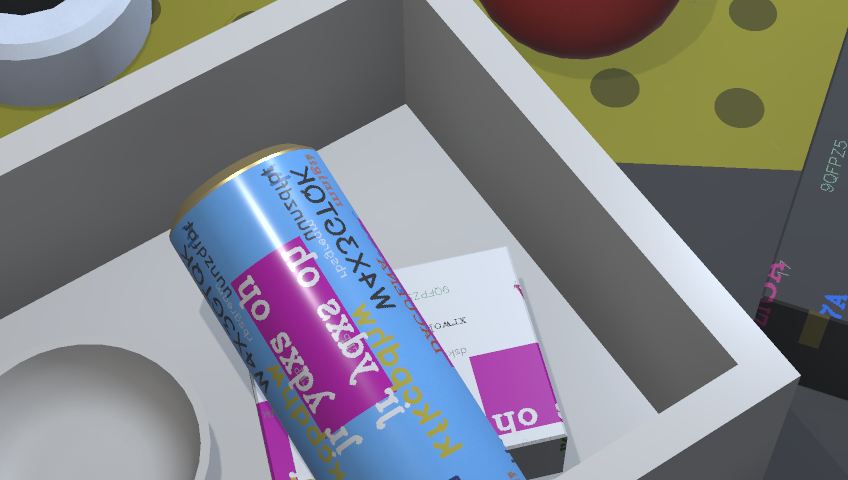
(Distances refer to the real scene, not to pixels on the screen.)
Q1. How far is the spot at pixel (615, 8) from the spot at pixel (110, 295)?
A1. About 7.8 inches

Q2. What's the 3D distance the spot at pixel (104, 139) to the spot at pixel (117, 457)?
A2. About 4.0 inches

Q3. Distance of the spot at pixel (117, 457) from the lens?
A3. About 22.0 inches

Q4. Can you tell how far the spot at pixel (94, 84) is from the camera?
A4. About 25.2 inches

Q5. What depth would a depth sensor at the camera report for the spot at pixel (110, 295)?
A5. About 23.5 inches

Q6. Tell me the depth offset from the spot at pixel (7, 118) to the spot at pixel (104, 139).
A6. About -3.5 inches

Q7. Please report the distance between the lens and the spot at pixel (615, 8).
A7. About 23.8 inches

